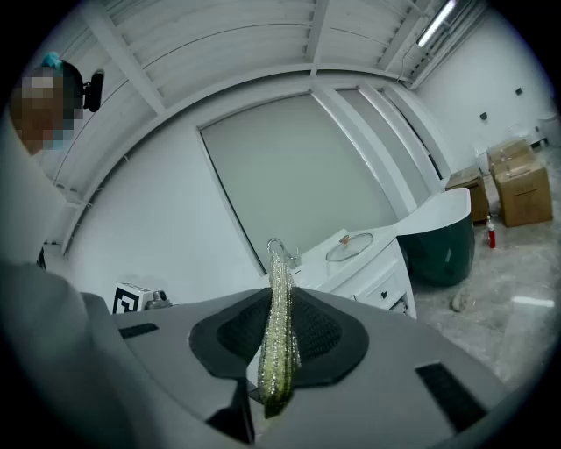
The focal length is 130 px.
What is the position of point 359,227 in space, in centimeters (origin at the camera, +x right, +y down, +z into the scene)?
(78.2, 4.7, 122.6)

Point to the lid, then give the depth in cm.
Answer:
(348, 245), 78.2 cm

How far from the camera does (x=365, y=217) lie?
1.24 meters

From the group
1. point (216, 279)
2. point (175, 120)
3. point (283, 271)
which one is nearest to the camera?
point (283, 271)

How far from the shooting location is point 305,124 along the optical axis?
4.371 ft

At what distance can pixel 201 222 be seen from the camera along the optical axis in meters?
0.95

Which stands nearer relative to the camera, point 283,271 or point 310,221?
point 283,271

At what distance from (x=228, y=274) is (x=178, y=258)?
1.501 ft

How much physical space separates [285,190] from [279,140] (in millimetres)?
582

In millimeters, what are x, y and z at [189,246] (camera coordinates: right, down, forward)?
(-741, 191, 923)

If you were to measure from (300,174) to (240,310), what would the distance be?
1.30m

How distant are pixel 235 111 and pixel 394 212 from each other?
2.26 m

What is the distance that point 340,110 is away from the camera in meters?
1.23

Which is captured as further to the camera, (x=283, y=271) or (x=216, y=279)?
(x=216, y=279)

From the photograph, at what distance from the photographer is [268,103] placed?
4.407 ft

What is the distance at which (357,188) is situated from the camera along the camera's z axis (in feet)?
4.19

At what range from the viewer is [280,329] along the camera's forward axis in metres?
0.09

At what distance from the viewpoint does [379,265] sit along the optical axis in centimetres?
51.6
